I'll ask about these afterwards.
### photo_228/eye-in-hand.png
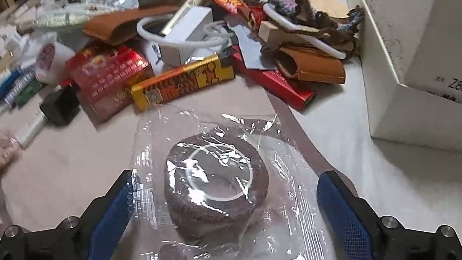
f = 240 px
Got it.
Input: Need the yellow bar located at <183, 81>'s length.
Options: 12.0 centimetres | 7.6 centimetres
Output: 7.6 centimetres
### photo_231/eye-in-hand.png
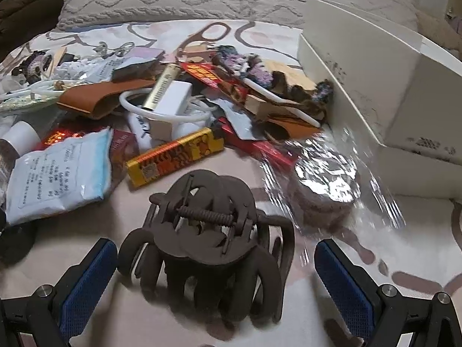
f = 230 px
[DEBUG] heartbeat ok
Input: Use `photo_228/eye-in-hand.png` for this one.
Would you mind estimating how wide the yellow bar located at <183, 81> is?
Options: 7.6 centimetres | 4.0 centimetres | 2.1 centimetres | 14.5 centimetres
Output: 2.1 centimetres
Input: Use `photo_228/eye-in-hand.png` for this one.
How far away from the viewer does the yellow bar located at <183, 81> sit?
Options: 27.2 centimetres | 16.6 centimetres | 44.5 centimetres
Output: 16.6 centimetres
